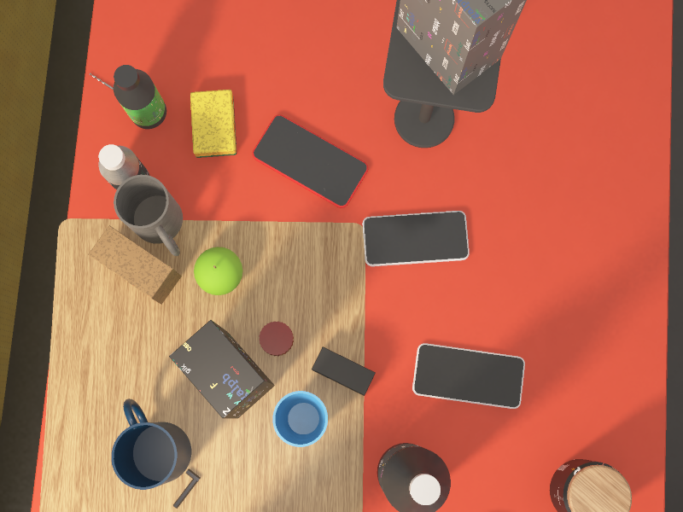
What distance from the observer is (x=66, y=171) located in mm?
2055

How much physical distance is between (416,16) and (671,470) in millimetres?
1353

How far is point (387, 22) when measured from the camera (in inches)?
53.17

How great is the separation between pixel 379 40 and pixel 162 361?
53.8cm

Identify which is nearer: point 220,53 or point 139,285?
point 139,285

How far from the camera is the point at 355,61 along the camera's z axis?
4.400 feet

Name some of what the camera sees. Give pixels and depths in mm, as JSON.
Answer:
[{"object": "phone", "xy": [415, 238], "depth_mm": 1289}, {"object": "bottle", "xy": [139, 96], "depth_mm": 1219}]

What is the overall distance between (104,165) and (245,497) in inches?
18.25

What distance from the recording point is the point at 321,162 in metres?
1.308

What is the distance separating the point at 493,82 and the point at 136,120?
0.524m

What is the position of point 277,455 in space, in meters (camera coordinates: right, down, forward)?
(-0.084, 0.262, 1.250)

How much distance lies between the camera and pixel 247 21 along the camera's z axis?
4.433 ft

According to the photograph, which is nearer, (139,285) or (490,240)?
(139,285)

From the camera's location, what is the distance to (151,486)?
1.135 m

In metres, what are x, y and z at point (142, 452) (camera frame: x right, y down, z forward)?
(-0.261, 0.258, 1.247)

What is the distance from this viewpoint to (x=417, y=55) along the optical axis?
3.320 ft

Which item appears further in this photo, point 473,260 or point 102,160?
point 473,260

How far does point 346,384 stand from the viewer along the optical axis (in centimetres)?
123.8
